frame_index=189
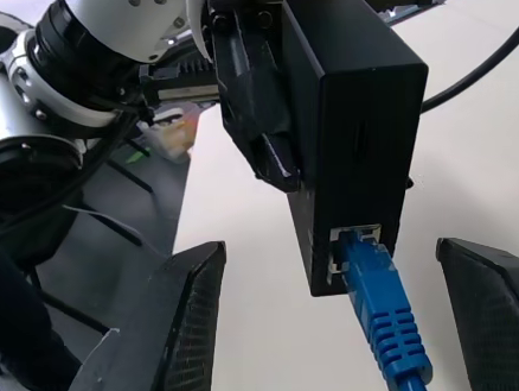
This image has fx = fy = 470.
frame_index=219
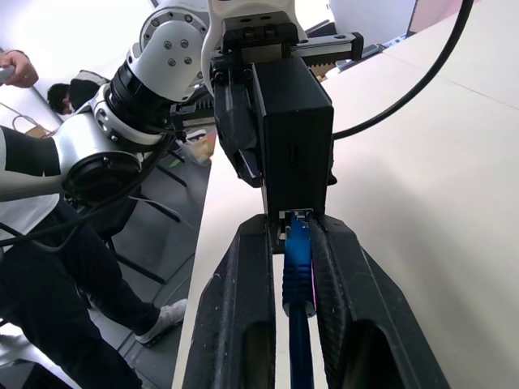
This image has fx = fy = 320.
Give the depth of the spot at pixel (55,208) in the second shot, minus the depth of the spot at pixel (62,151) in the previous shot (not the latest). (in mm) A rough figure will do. 556
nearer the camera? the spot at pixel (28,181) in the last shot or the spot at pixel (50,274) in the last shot spot at pixel (28,181) in the last shot
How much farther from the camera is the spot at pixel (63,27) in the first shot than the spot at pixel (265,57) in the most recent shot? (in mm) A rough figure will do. 93
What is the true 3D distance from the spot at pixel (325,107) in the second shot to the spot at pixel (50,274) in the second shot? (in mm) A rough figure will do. 912
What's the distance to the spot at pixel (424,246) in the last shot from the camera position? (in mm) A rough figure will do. 251
